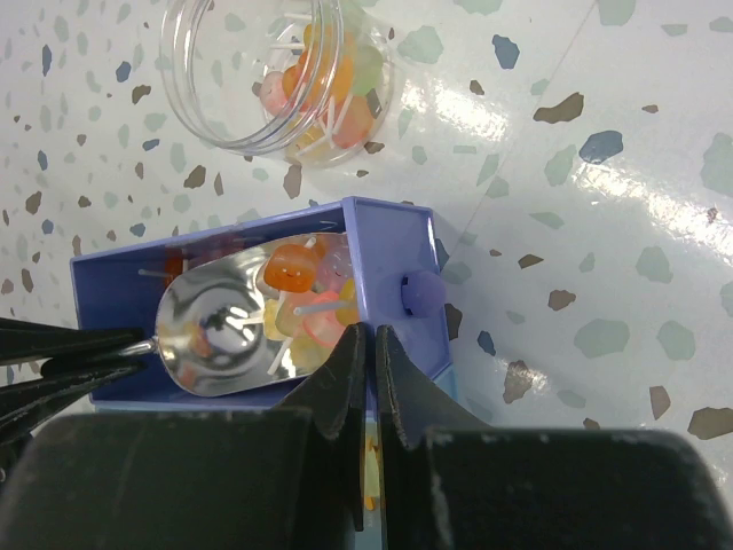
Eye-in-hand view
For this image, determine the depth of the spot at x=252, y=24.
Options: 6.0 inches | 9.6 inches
9.6 inches
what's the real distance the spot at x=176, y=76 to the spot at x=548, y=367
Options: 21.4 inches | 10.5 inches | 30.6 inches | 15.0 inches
10.5 inches
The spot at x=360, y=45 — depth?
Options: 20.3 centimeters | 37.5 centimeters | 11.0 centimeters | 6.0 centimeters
20.3 centimeters
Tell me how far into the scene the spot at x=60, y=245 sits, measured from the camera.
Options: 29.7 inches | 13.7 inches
13.7 inches
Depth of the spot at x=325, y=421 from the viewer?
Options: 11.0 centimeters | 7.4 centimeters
7.4 centimeters
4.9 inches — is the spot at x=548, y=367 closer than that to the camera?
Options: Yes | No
No
